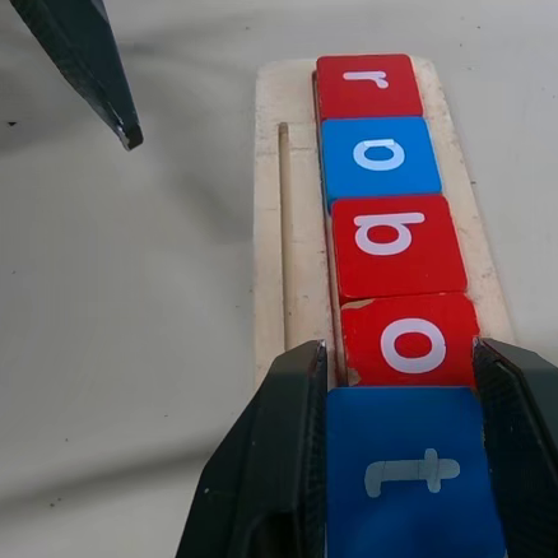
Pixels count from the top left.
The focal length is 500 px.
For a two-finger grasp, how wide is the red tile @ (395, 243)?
A grasp on the red tile @ (395, 243) requires a jaw opening of about 3.1 cm.
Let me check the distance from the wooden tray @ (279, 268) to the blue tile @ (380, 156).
In the real scene, the wooden tray @ (279, 268) and the blue tile @ (380, 156) are separated by 4.5 cm, point to point.
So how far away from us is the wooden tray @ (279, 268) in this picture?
The wooden tray @ (279, 268) sits 13.2 cm from the camera.
